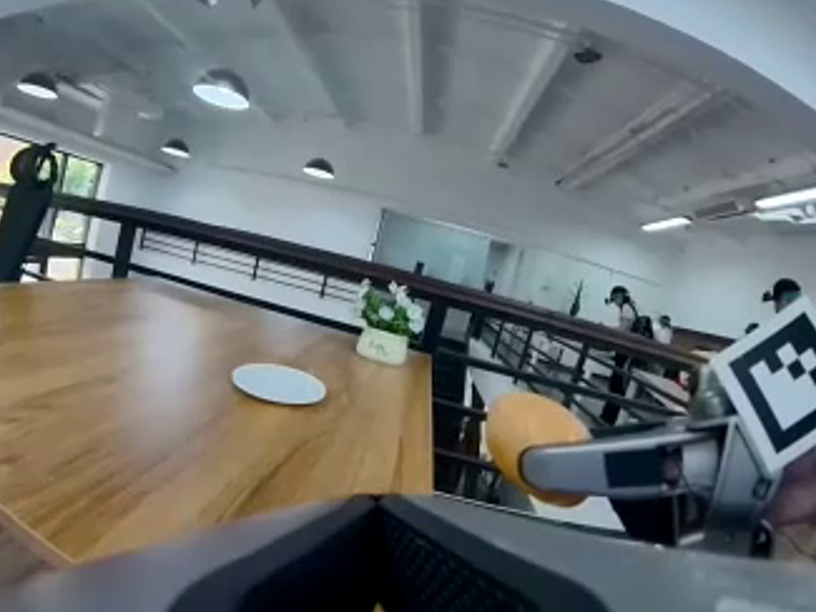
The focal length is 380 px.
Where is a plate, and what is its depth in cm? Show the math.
Pixel: (279, 385)
Opposite edges: (234, 385), (325, 385)
Span in the image = 325 - 234 = 91 px
Physical span ≈ 15.1 cm
Distance = focal length * physical span / span in the image = 380 * 15.1 / 91 = 63.1 cm
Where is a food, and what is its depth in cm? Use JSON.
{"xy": [526, 437], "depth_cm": 22.1}
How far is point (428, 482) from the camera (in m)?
0.430
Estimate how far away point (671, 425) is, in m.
0.170
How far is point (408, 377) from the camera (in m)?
0.842
